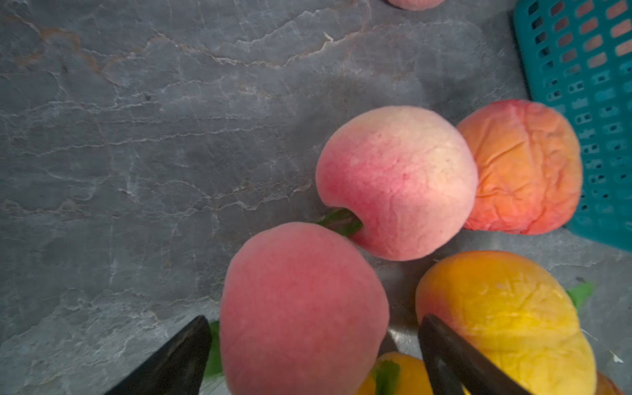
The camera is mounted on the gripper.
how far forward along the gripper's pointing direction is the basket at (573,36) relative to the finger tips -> Roughly 4.6 inches
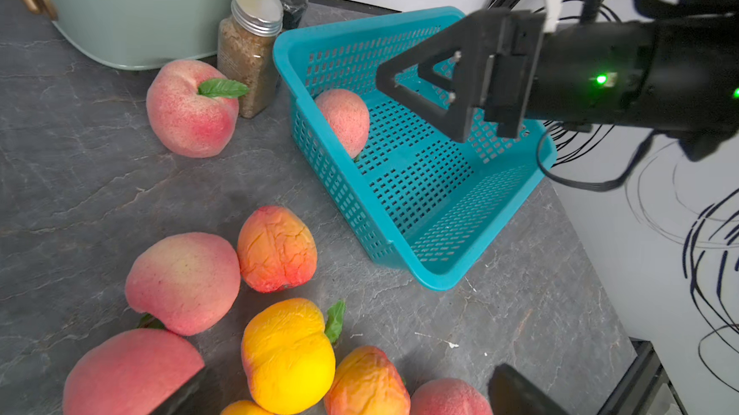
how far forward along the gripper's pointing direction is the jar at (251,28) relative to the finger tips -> Roughly 8.8 inches
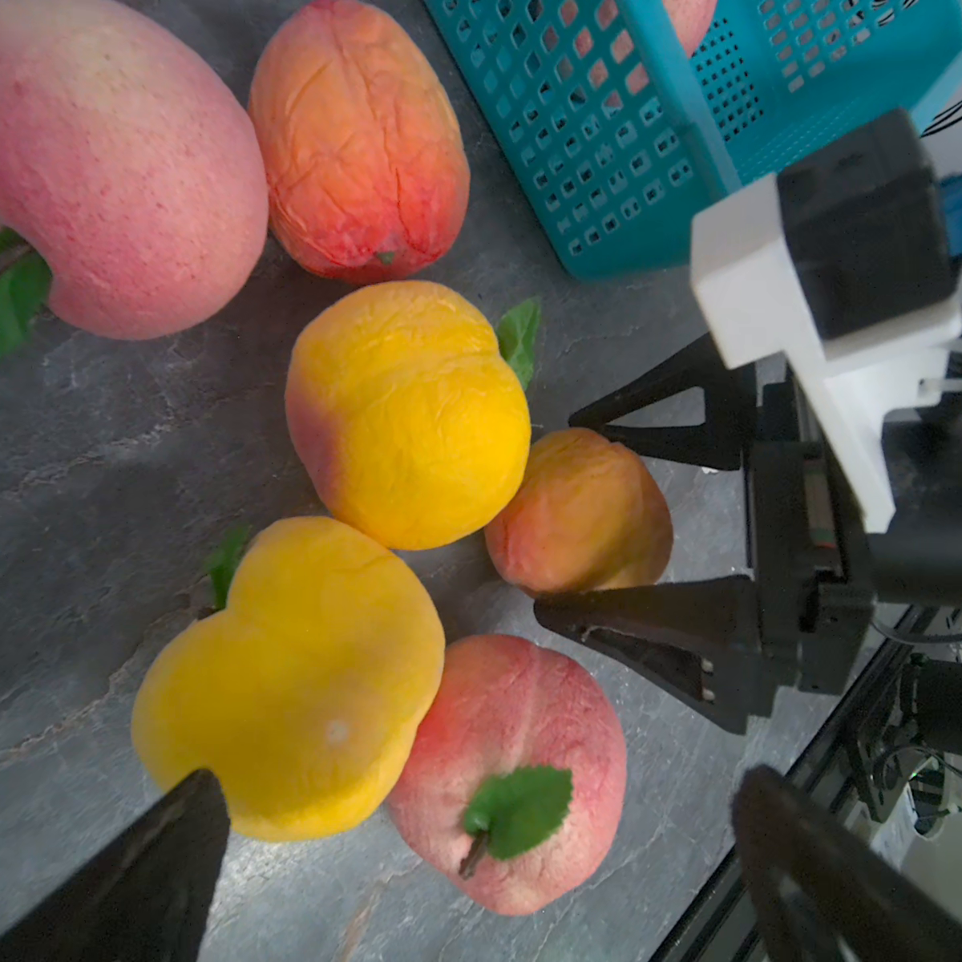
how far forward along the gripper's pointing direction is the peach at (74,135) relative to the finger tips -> Roughly 2.6 inches
